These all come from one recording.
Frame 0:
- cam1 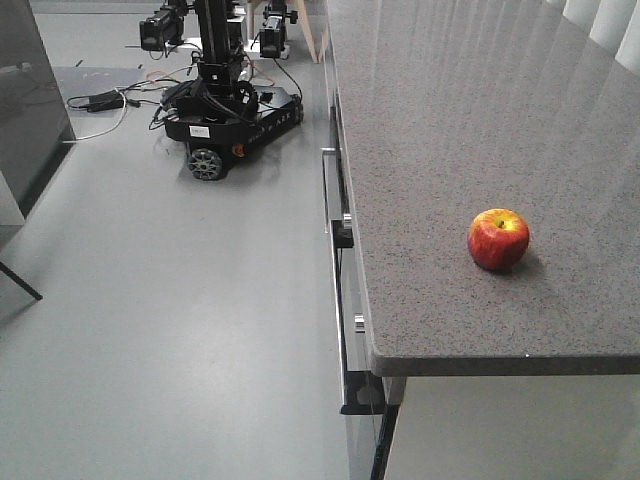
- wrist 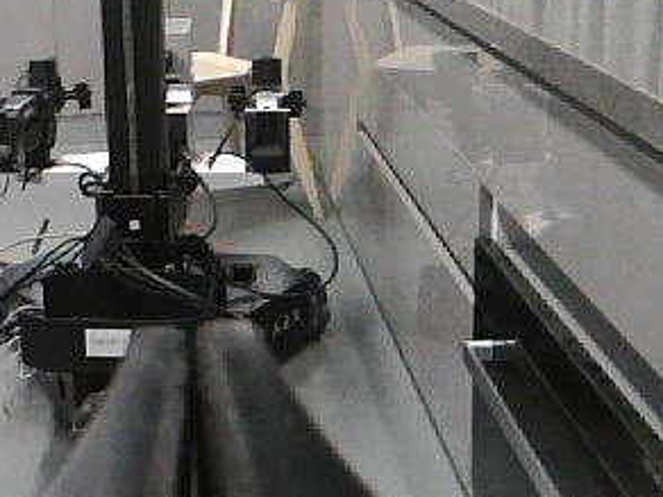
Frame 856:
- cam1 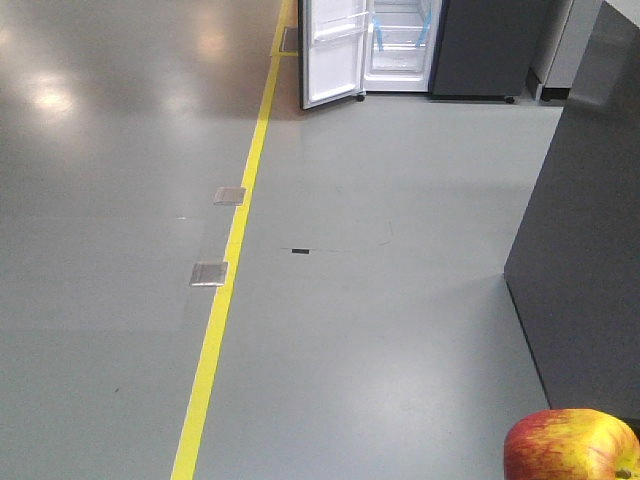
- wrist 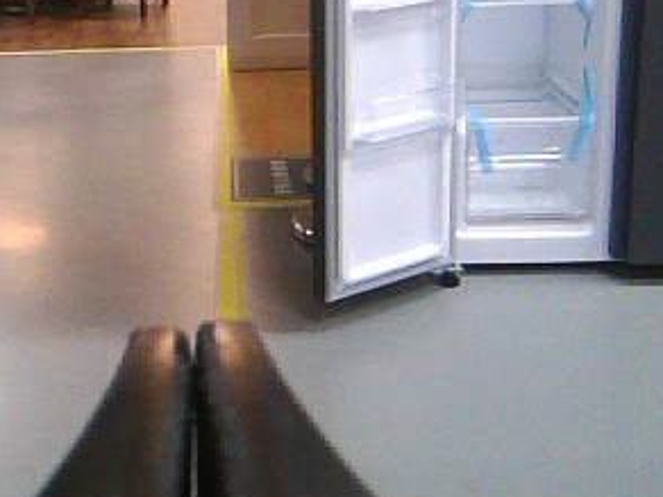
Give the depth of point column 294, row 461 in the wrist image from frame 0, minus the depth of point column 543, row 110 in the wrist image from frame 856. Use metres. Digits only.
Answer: -2.81
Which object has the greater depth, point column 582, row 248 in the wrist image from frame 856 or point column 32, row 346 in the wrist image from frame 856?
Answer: point column 582, row 248 in the wrist image from frame 856
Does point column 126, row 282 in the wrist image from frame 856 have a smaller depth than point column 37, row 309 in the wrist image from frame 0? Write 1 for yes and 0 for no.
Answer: 0
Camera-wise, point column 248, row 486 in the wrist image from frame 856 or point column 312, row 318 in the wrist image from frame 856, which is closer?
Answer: point column 248, row 486 in the wrist image from frame 856
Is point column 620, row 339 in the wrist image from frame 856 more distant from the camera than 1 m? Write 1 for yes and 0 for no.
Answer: 1
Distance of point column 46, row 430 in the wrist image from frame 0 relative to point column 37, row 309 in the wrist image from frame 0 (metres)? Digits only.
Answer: 0.22
